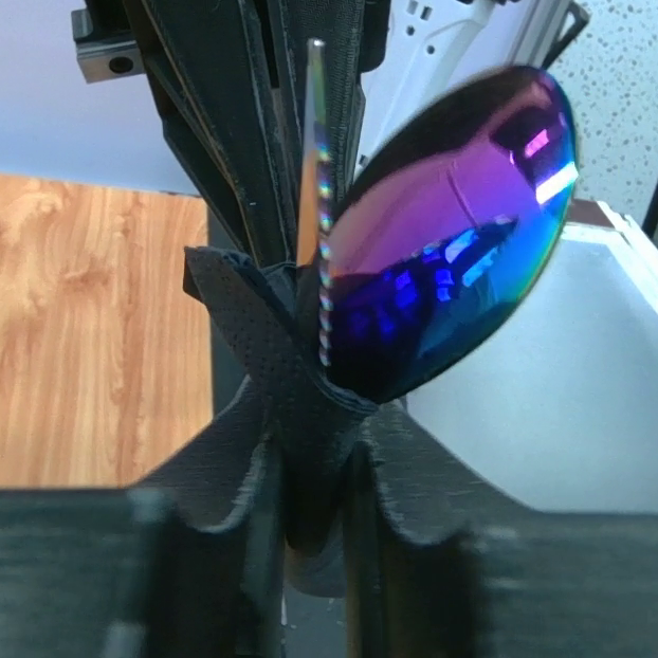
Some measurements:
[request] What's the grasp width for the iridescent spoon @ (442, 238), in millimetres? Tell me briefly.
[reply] Width-wise, the iridescent spoon @ (442, 238) comes in at 27 mm.
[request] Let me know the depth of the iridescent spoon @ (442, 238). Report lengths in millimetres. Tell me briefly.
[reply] The depth of the iridescent spoon @ (442, 238) is 86 mm.
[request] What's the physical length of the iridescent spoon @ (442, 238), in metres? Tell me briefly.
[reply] The object referred to as the iridescent spoon @ (442, 238) is roughly 0.049 m long.
